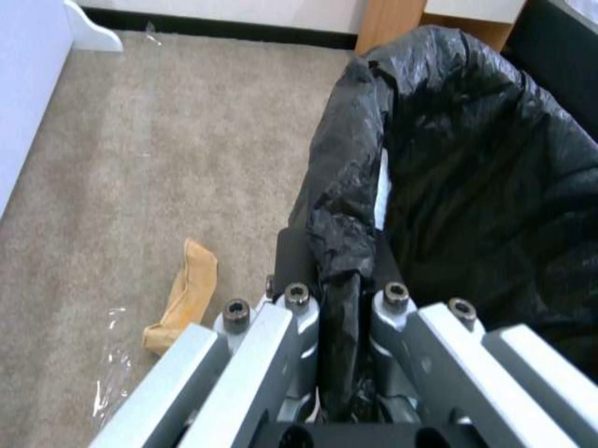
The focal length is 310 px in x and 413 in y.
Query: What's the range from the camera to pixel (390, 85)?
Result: 15.3 centimetres
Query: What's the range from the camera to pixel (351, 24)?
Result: 126.0 centimetres
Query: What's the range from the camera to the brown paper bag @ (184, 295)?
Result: 55.8 centimetres
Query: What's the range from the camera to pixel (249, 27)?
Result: 116.0 centimetres
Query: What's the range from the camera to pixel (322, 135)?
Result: 13.1 centimetres
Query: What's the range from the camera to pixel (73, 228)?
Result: 63.6 centimetres
